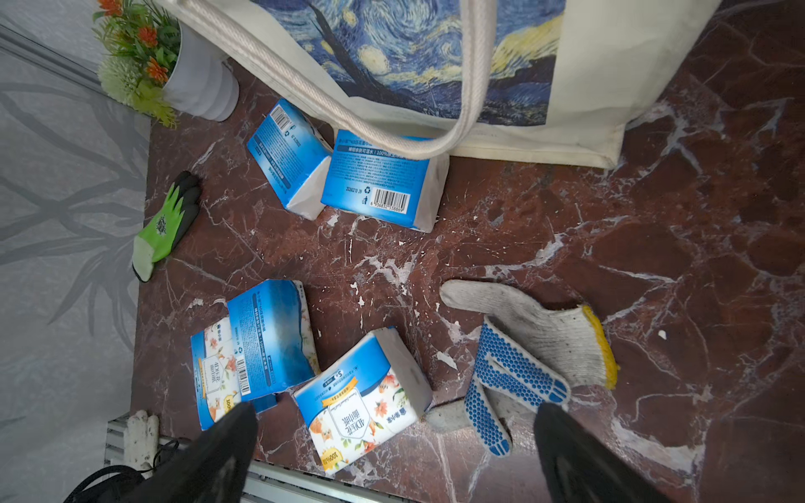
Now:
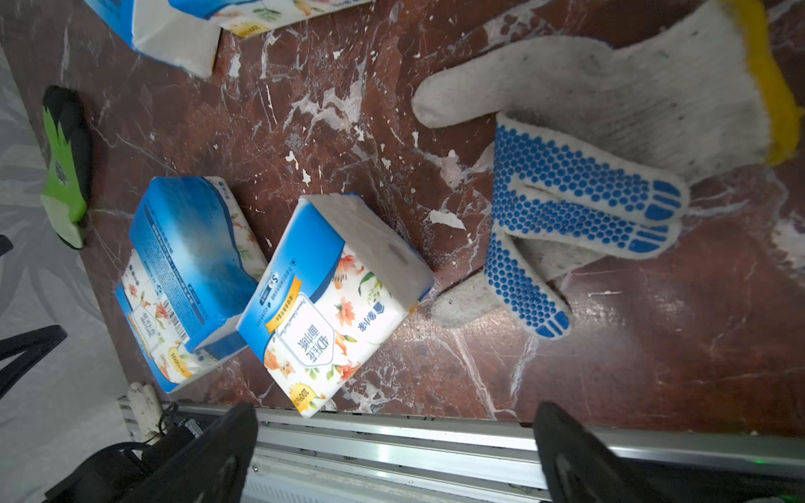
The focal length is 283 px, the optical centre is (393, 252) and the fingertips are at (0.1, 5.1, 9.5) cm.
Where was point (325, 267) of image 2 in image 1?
[376, 377]
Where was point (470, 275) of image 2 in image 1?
[455, 400]
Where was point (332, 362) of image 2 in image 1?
[362, 438]
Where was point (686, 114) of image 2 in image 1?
[572, 350]
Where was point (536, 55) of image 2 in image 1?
[507, 294]
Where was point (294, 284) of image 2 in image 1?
[352, 381]
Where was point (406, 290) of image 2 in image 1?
[418, 403]
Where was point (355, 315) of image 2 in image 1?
[387, 411]
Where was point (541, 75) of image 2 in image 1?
[509, 304]
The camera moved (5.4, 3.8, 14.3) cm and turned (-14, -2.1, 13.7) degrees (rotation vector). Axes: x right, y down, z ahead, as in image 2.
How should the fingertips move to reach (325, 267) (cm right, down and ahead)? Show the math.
Same point in image 1: (376, 377)
Lens distortion: small
With the camera's turn undone = (376, 377) rotated by (14, 2.1, -13.7) degrees = (407, 301)
Disparity in x = 407 - 325 = 82 px
Pixels from centre = 407 - 393 = 14 px
Depth = (focal length × move right - pixels from centre × move ahead) / disparity = (283 × 5.4 - 14 × 14.3) / 82 = (1528.2 - 200.2) / 82 = 1328 / 82 = 16.2 cm
Right of the camera = (x - centre x) × depth / focal length = (325 - 393) × 16.2 / 283 = -3.9 cm
Down from the camera = (y - centre y) × depth / focal length = (267 - 252) × 16.2 / 283 = 0.9 cm
Offset = (right, down, depth) - fingertips = (-3.9, 0.9, 16.2) - (0.1, 5.1, 9.5) = (-4.0, -4.2, 6.7) cm
Is that point where the fingertips would close? no
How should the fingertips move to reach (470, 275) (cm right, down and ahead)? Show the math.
Same point in image 1: (455, 400)
Lens distortion: small, but non-square pixels can throw off triangulation
Estimated depth ≈ 20.6 cm
Right of the camera ≈ 5.6 cm
Down from the camera ≈ 1.5 cm
Offset = (right, down, depth) - fingertips = (5.6, 1.5, 20.6) - (0.1, 5.1, 9.5) = (5.5, -3.6, 11.1) cm
Is that point where the fingertips would close? no
